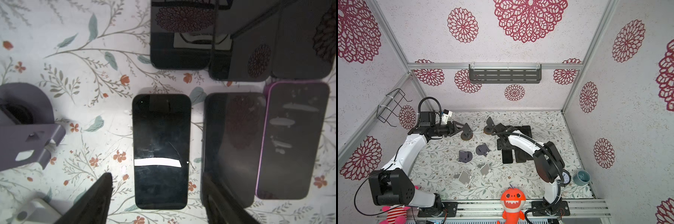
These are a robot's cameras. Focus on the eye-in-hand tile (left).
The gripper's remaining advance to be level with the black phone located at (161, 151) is 6.0 cm.
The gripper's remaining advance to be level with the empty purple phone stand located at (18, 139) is 3.8 cm.
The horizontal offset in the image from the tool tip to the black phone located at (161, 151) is 0.6 cm right.
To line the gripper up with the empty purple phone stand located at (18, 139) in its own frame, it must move 0.5 cm up.
